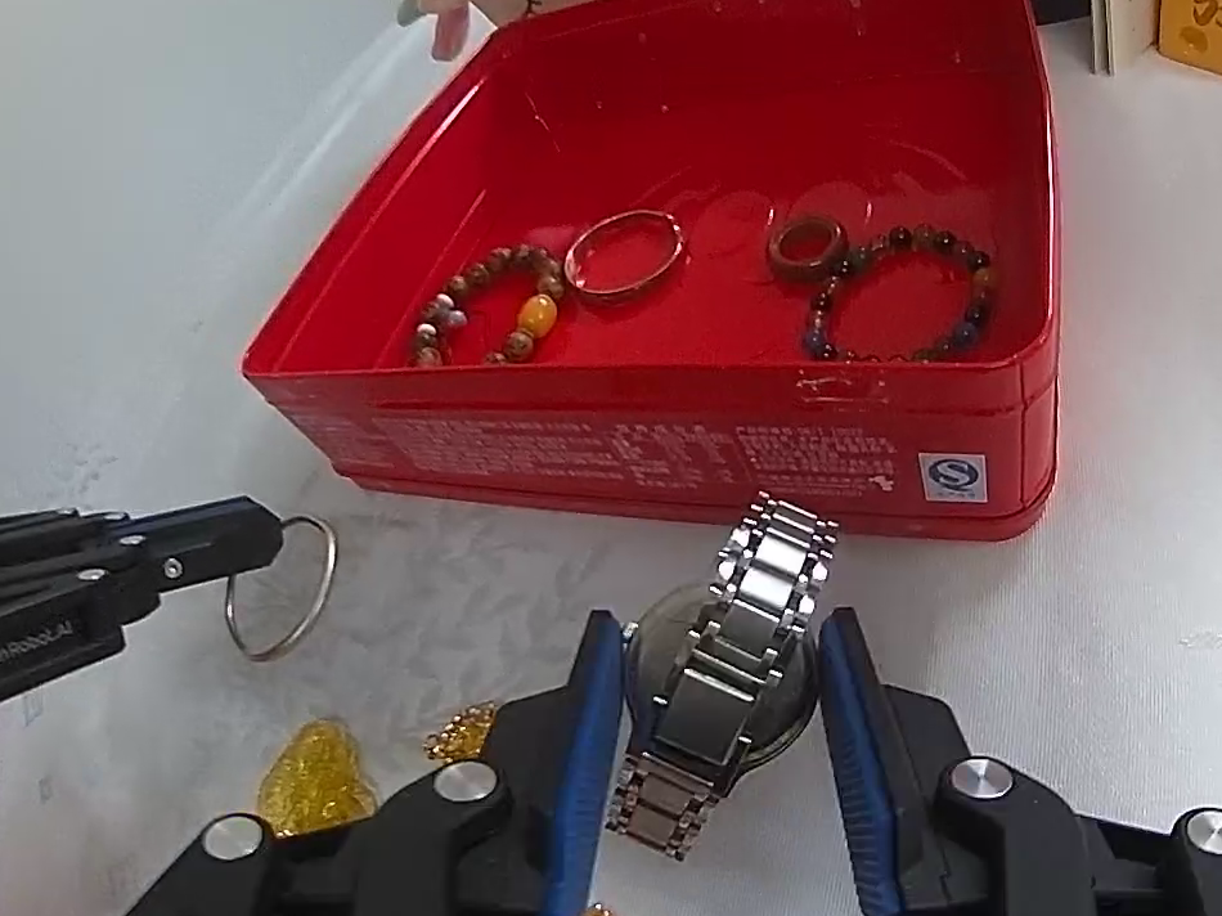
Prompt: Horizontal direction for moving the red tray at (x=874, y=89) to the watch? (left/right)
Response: left

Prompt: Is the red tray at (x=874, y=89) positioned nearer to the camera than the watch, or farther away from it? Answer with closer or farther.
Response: farther

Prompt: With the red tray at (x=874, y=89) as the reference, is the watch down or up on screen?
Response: down

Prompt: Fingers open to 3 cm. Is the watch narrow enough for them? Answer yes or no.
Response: yes

